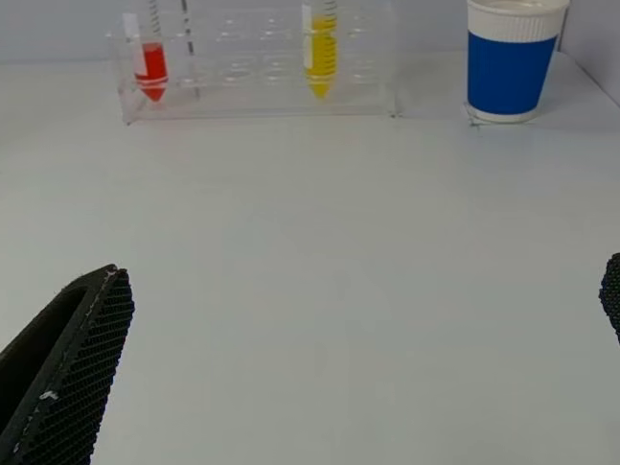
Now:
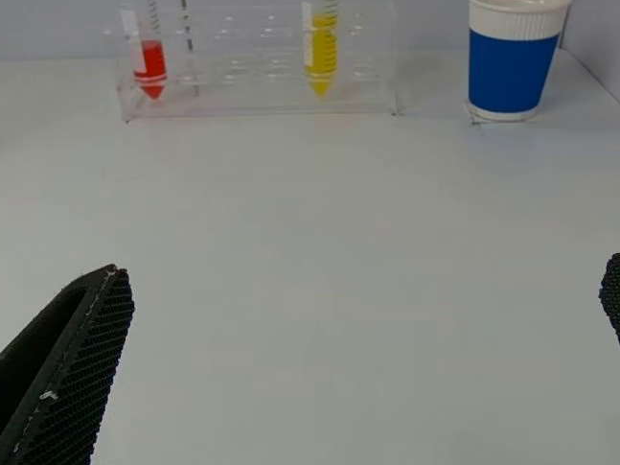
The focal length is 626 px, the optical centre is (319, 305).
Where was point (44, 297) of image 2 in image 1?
[46, 297]
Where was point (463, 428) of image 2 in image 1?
[462, 425]
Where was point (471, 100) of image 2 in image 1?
[470, 102]
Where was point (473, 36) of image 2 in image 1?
[472, 39]
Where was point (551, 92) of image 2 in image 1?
[549, 94]
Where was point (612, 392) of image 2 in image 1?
[610, 390]
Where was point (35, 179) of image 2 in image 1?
[37, 181]
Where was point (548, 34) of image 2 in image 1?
[546, 37]
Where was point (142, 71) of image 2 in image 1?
[143, 74]
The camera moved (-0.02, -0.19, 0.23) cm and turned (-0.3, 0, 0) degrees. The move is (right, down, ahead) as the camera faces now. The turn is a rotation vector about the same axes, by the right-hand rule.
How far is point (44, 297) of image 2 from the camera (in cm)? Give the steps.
Same point in image 1: (46, 297)
Lens distortion: small
Corrected for the turn = (46, 297) rotated by (0.3, 0, 0) degrees = (46, 294)
Shift in y = 294 - 297 = -3 px, too small to triangulate
Estimated depth ≈ 34.6 cm
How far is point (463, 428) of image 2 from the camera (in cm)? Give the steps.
Same point in image 1: (462, 425)
Lens distortion: small
Corrected for the turn = (462, 425) rotated by (0.3, 0, 0) degrees = (462, 422)
Shift in y = 422 - 428 = -6 px, too small to triangulate
Estimated depth ≈ 26.7 cm
